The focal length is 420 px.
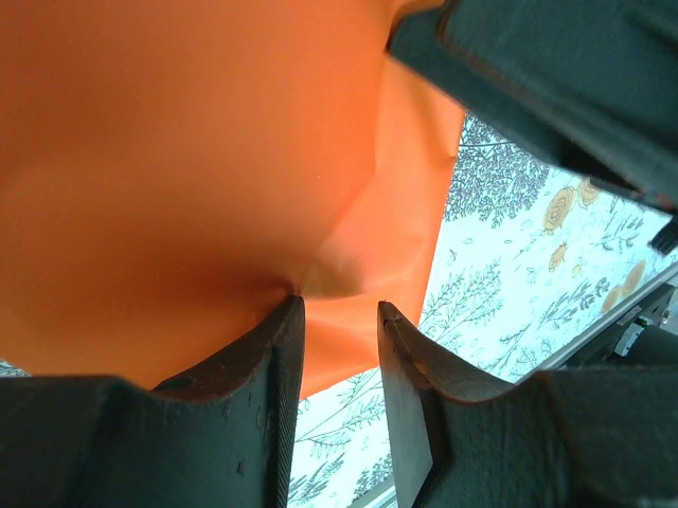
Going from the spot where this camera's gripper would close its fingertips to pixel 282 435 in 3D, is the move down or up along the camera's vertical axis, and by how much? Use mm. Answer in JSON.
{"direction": "down", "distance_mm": 29}

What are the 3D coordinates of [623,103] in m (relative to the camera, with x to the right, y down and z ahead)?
(0.061, -0.032, 0.087)

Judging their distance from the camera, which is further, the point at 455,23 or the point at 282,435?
the point at 282,435

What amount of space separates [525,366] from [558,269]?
81 millimetres

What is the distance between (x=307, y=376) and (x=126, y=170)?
0.105m

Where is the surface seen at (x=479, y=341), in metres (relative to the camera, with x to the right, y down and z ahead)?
(0.087, 0.052, 0.249)

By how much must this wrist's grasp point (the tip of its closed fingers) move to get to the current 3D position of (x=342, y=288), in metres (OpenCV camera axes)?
(0.002, -0.006, 0.006)

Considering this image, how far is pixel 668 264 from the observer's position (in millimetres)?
433

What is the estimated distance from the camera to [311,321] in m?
0.157

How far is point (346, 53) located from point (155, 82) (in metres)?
0.055

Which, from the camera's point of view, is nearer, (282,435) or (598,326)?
(282,435)

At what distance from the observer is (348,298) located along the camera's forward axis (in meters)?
0.158

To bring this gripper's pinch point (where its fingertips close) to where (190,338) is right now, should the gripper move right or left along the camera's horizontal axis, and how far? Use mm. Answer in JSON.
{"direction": "left", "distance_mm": 48}

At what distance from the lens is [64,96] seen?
0.297 ft

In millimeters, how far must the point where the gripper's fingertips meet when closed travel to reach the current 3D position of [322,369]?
38

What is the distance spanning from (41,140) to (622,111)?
0.127 m

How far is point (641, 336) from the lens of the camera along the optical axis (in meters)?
0.391

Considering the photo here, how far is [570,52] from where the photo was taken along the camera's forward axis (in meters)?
0.083

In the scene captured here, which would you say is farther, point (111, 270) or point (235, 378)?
point (111, 270)

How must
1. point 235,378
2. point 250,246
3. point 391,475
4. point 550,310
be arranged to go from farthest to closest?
1. point 550,310
2. point 391,475
3. point 250,246
4. point 235,378

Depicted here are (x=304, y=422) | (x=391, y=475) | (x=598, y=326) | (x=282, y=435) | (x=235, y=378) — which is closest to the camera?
(x=235, y=378)

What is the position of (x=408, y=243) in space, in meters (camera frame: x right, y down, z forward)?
(0.030, -0.004, 0.168)

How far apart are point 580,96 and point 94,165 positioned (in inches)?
4.34

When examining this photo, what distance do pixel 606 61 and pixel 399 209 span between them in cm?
8.3

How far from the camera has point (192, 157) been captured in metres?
0.110

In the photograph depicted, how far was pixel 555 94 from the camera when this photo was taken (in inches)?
3.38

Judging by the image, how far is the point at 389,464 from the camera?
24.2 centimetres
